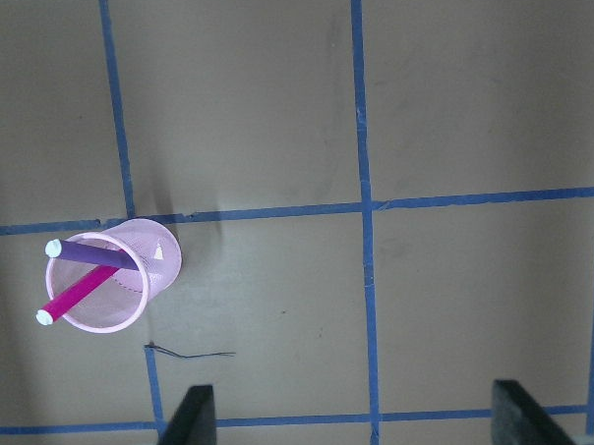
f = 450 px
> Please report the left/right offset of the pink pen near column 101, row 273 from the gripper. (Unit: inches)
8.3 in to the left, more or less.
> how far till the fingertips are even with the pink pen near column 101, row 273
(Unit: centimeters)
Around 25.9 cm to go.
